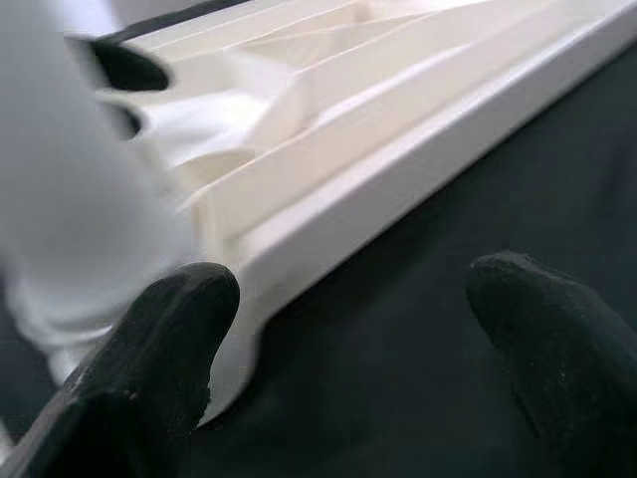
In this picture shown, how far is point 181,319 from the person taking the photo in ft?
0.235

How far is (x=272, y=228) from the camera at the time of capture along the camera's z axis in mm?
148

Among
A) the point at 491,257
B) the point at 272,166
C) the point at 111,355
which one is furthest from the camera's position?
the point at 272,166

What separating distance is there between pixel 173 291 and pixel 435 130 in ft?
0.451

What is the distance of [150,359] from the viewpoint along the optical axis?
62 mm

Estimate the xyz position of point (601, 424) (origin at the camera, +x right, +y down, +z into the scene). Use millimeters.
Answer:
(43, 29, 61)

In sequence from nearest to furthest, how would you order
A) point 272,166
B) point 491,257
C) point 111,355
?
1. point 111,355
2. point 491,257
3. point 272,166

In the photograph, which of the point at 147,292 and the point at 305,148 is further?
the point at 305,148

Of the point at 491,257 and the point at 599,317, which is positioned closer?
the point at 599,317

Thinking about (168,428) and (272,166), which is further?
(272,166)

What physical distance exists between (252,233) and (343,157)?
49 millimetres

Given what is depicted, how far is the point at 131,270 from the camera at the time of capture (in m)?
0.099

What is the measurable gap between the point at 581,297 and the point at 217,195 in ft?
0.326

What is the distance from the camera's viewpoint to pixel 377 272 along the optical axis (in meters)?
0.165

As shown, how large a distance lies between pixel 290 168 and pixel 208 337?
81 mm

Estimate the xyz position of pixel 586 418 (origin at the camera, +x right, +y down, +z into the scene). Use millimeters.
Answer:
(43, 29, 64)

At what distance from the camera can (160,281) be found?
0.080m

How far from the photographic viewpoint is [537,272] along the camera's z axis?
0.270 feet

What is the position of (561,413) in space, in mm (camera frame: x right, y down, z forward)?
(42, 31, 69)

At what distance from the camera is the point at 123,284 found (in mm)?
98

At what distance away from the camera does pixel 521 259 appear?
0.090 metres
